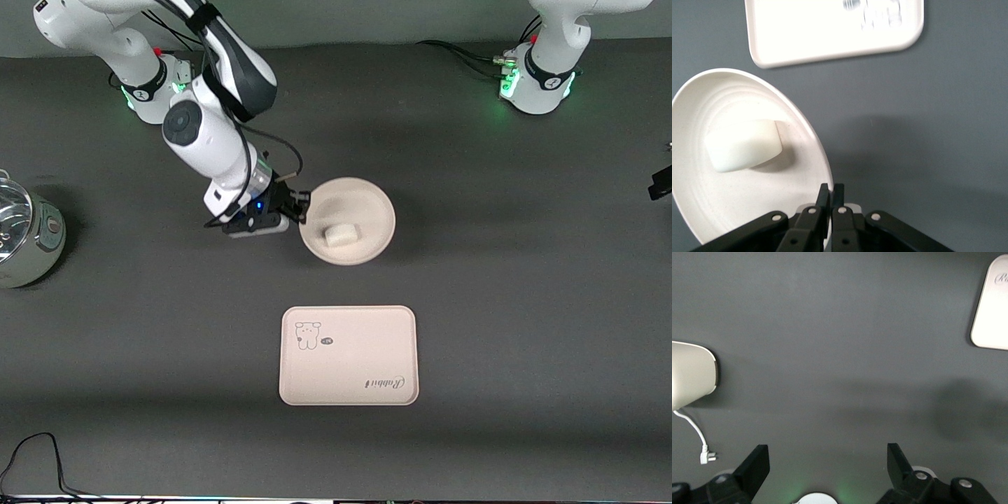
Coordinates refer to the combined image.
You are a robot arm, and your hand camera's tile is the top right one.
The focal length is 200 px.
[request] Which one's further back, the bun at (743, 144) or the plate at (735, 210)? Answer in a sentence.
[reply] Between the bun at (743, 144) and the plate at (735, 210), the more distant from the lens is the plate.
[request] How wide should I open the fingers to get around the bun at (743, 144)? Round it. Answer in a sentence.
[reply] A gripper closing on the bun at (743, 144) needs an opening of about 0.04m.
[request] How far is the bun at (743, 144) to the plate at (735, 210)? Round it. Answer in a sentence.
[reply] The straight-line distance between the bun at (743, 144) and the plate at (735, 210) is 0.10m.
